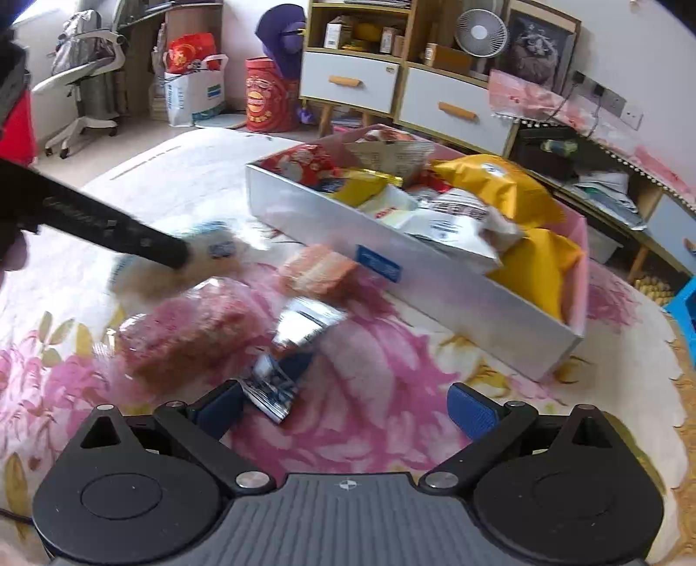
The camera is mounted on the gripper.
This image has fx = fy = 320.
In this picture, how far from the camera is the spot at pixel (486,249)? 15.0 centimetres.
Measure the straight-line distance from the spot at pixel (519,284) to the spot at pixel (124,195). 37.0 centimetres.
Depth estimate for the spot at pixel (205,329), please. 14.6 centimetres.
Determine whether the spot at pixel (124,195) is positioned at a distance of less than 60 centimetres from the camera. Yes.
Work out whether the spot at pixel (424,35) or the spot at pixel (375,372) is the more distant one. The spot at pixel (424,35).
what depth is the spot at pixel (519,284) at 17.1 centimetres.
